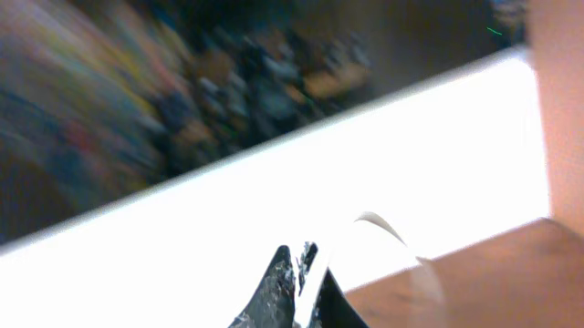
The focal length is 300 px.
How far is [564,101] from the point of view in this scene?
20.56 inches

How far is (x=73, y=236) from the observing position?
58.0cm

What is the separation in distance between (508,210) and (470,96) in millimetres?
296

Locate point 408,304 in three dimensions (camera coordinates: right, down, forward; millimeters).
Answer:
(244, 292, 604)

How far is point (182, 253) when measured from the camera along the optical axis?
2.012 ft

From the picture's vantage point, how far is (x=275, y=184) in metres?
0.580

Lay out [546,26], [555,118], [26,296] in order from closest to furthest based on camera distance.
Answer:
[546,26]
[555,118]
[26,296]

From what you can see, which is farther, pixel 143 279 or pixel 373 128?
pixel 143 279

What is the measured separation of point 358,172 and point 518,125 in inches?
13.39

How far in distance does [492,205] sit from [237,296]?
0.605m

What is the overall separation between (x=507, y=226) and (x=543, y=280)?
15.1 cm

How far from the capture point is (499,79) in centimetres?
55.8

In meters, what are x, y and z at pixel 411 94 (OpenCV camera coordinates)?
(0.232, -0.130, 0.559)

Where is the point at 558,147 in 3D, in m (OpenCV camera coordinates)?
(0.525, -0.031, 0.571)

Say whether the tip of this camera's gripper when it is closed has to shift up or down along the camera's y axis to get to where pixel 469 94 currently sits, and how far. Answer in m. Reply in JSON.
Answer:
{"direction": "up", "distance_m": 0.166}

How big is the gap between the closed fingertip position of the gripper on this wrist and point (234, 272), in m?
0.596

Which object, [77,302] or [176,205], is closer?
[176,205]

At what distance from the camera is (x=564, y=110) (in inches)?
20.85

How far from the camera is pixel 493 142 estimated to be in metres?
0.600

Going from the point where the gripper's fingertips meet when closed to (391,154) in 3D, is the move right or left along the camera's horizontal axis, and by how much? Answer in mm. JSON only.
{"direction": "right", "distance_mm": 201}

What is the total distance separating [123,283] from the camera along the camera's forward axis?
0.627 m

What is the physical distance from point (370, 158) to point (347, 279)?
0.961ft

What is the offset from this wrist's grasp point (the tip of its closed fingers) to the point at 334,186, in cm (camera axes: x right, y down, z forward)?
(9.1, 1.2, 50.1)

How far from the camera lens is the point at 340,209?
0.615 m

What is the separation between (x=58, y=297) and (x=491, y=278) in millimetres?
899

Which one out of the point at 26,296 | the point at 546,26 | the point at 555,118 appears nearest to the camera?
the point at 546,26
